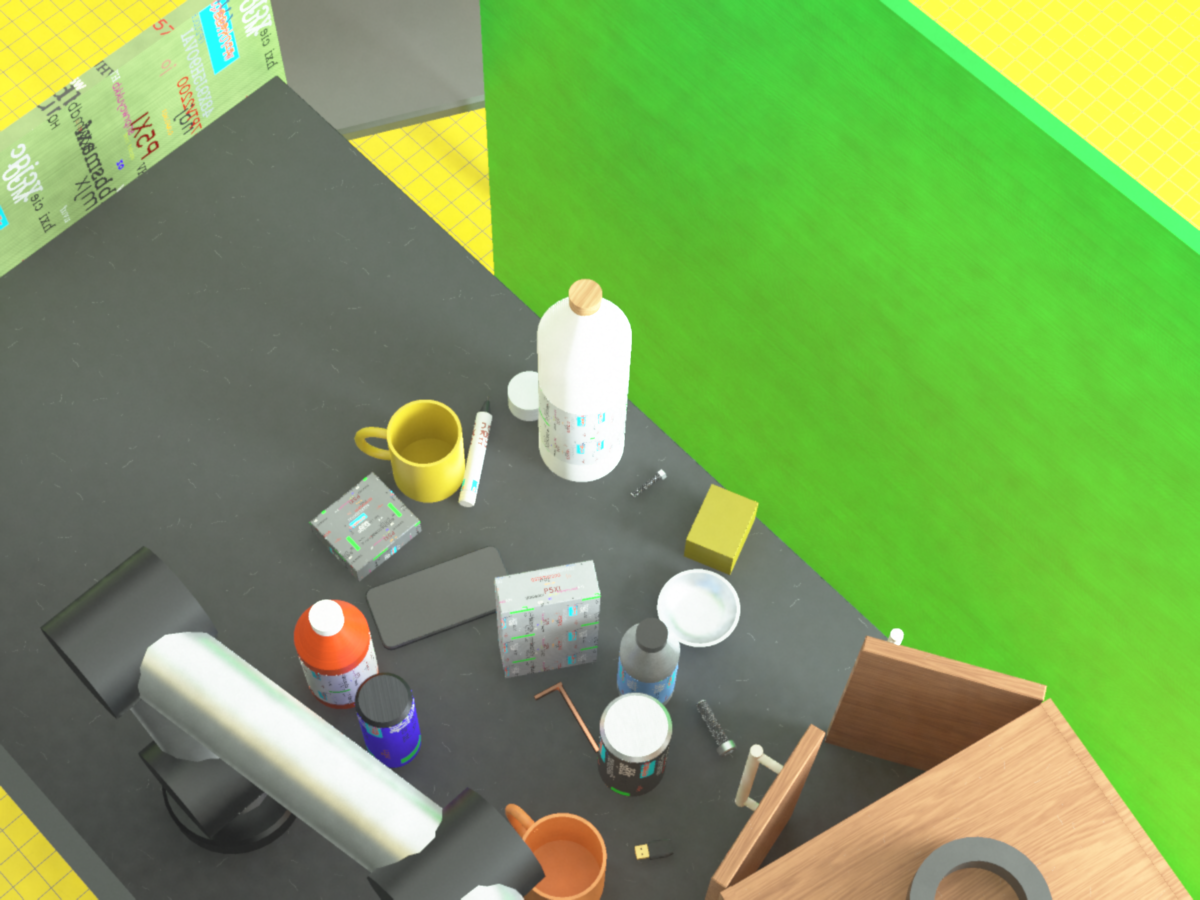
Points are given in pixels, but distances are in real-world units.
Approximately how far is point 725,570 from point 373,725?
41.0 centimetres

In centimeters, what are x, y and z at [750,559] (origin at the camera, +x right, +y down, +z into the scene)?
(15.3, 11.1, 201.9)

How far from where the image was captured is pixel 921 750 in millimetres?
1876

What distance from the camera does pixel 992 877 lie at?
1.614 meters

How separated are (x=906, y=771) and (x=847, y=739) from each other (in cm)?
7.1

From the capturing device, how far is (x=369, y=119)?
2785mm

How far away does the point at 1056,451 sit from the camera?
7.117ft

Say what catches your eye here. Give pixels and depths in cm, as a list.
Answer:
- bottle (582, 383): 185.5 cm
- mug (563, 855): 188.0 cm

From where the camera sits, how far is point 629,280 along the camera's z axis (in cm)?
274.7

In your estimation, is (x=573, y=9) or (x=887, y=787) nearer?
(x=887, y=787)

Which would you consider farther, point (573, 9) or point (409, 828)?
point (573, 9)

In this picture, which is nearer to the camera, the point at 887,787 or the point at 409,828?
the point at 409,828

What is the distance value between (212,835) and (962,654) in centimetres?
125.9

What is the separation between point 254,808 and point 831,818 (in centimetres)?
54.8

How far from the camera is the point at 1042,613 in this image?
2.455 m

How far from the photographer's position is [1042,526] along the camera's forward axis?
2.307 meters

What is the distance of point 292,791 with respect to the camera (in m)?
1.652

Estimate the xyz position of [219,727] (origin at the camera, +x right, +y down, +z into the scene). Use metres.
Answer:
(-0.318, 0.232, 1.658)
